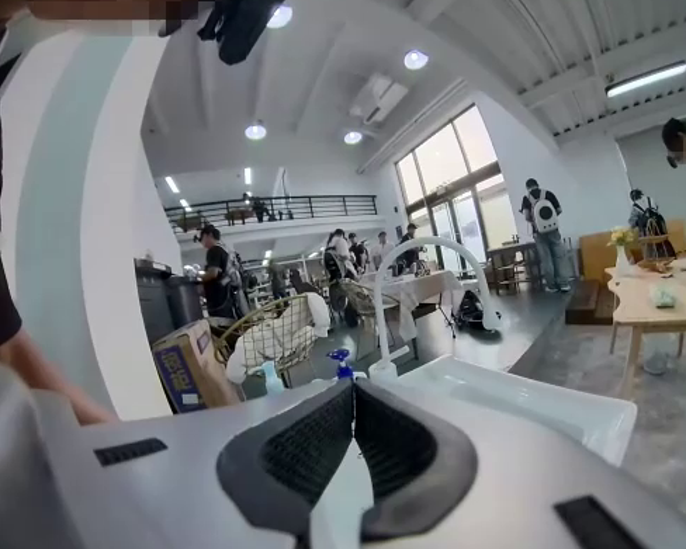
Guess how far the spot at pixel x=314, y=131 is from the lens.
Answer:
5.74 metres
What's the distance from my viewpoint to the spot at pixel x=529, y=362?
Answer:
1.03 metres
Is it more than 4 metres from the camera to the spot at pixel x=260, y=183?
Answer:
yes
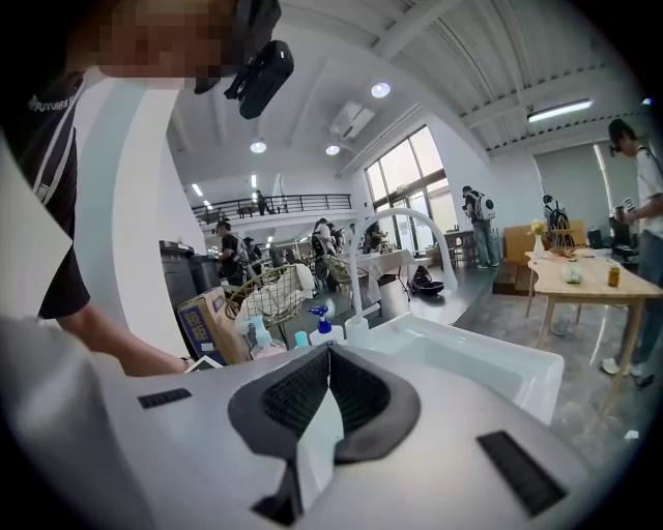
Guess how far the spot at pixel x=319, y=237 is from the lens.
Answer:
2.87 metres
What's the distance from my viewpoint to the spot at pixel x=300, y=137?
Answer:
4.75 metres
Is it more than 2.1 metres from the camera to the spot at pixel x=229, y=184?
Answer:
yes
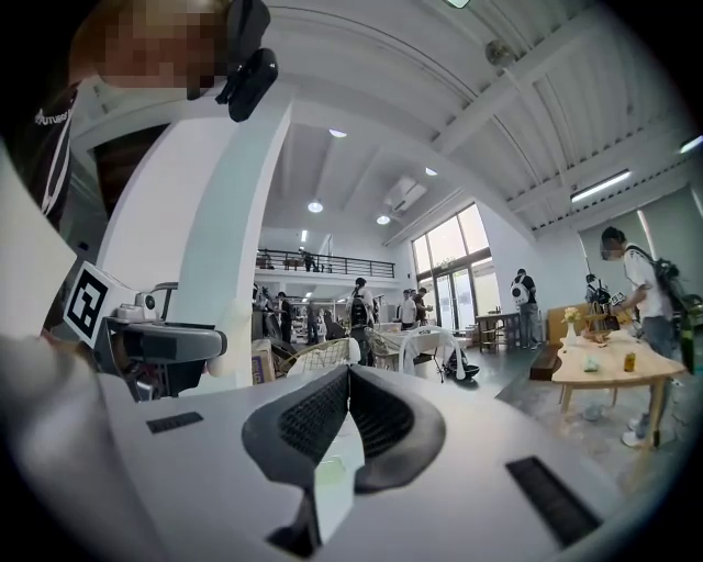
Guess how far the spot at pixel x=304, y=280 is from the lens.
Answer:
6.16 metres
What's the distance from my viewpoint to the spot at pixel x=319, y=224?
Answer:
6.42 metres
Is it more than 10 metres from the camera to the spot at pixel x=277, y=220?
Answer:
no
